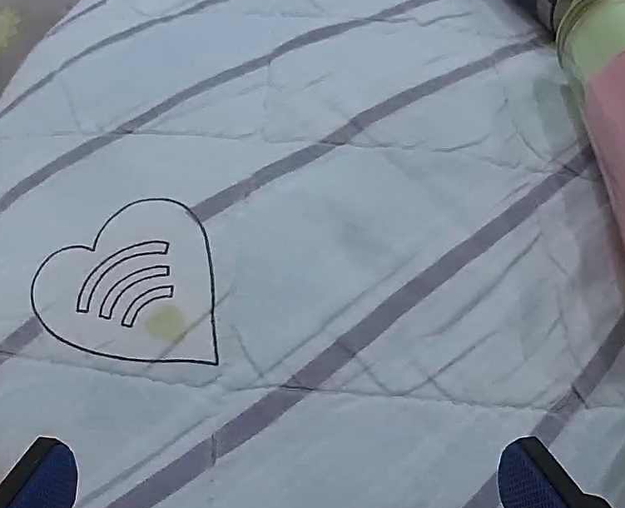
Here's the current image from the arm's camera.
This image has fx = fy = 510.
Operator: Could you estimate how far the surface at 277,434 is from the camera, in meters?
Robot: 0.133 m
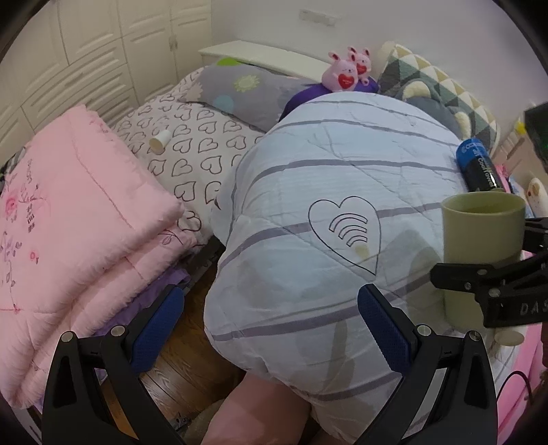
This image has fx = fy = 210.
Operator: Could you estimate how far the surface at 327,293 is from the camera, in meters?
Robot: 0.131 m
